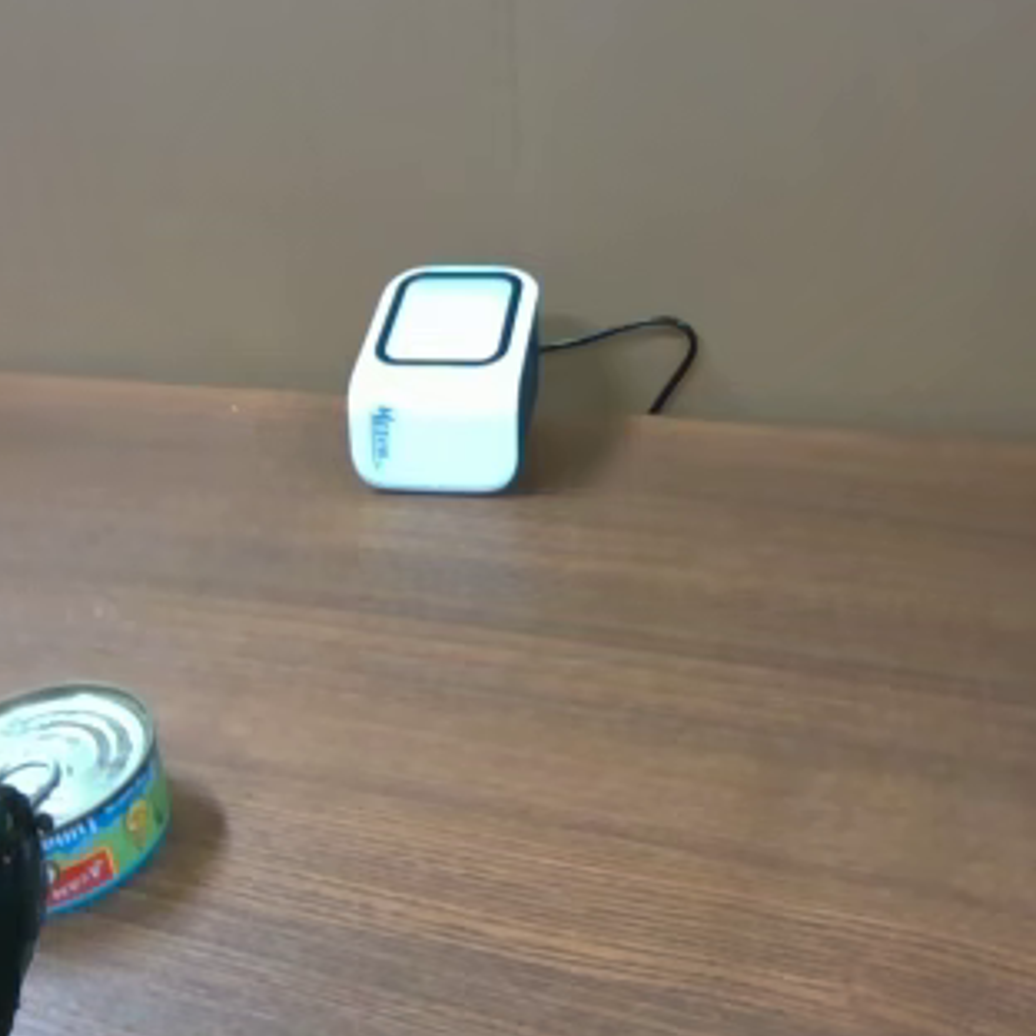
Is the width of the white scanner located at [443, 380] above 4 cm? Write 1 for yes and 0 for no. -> 1
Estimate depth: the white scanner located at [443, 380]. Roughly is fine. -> The white scanner located at [443, 380] sits 55 cm from the camera.
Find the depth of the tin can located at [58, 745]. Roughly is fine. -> Seen from the camera, the tin can located at [58, 745] lies at a depth of 34 cm.
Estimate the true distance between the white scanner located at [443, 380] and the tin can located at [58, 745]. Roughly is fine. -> A string stretched from the white scanner located at [443, 380] to the tin can located at [58, 745] would measure 26 cm.
